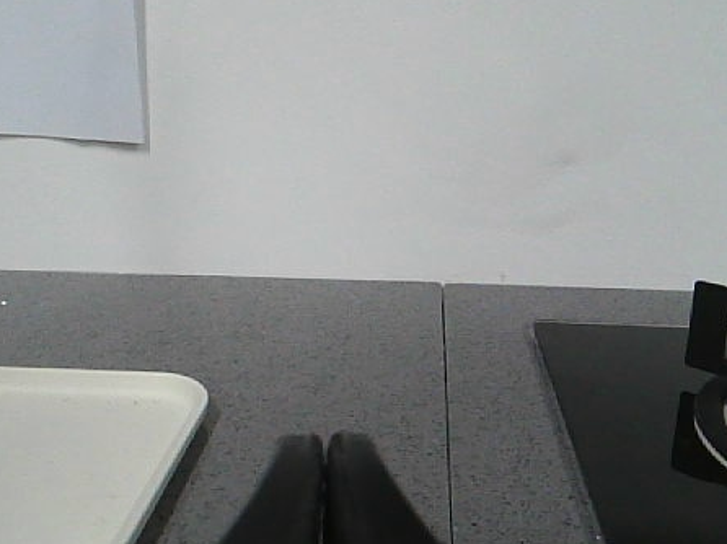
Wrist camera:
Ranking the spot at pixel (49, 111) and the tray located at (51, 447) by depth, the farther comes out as the spot at pixel (49, 111).
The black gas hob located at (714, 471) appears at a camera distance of 36.8 centimetres.
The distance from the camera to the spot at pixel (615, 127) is 62.3 centimetres.
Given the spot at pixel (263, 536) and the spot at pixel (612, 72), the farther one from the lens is the spot at pixel (612, 72).
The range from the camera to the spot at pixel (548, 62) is 61.4 centimetres.
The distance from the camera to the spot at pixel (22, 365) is 49.8 centimetres.
